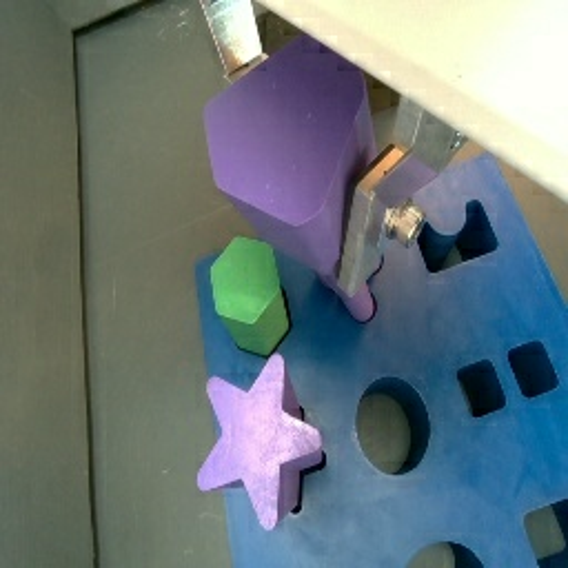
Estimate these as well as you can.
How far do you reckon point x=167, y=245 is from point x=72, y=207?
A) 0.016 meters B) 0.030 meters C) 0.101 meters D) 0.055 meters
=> C
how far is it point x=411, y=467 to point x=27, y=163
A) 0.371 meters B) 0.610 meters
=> A
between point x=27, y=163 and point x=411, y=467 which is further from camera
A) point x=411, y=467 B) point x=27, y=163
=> B
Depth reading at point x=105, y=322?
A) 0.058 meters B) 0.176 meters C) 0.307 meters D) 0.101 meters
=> C
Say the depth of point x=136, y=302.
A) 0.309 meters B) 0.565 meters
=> A
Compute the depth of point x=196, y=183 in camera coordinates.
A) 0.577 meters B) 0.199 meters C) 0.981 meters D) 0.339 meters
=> D
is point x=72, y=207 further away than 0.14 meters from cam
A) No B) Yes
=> B
